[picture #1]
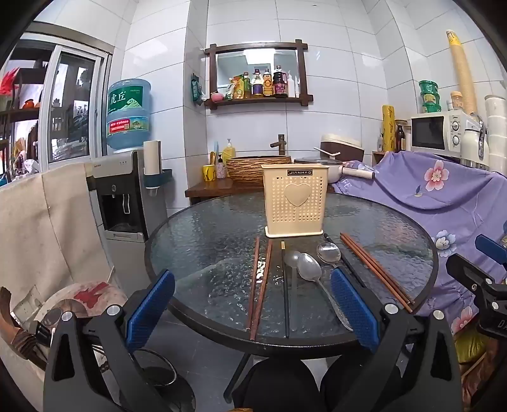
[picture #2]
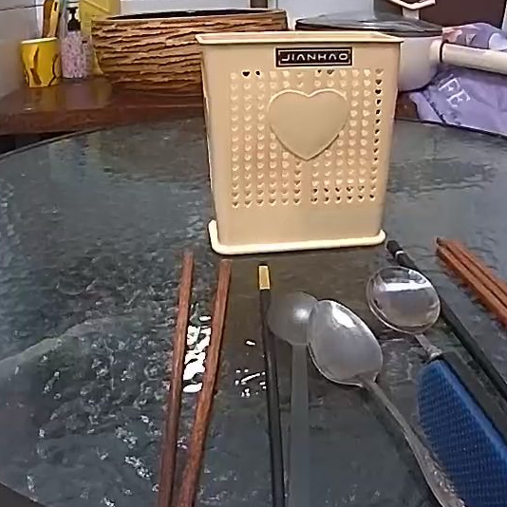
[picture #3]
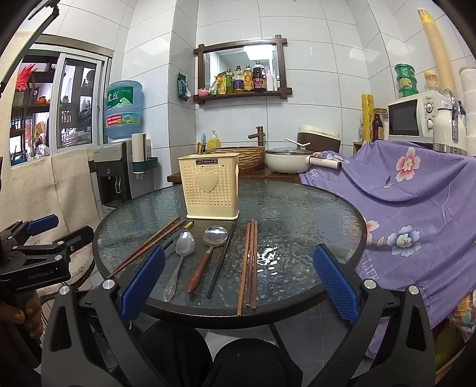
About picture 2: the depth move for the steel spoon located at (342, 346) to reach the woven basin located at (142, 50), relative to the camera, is farther
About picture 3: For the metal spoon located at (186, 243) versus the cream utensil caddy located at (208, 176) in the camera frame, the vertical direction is down.
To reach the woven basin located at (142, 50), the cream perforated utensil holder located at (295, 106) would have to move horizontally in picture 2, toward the left.
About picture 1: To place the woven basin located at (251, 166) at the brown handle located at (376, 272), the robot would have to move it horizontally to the right in the image.
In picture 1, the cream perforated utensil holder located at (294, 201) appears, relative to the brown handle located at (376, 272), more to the left.
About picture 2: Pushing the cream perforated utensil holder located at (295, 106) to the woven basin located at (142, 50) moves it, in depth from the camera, farther
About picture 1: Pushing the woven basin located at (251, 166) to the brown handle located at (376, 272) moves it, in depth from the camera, closer
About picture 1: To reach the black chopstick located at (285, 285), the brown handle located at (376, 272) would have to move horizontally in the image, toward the left.
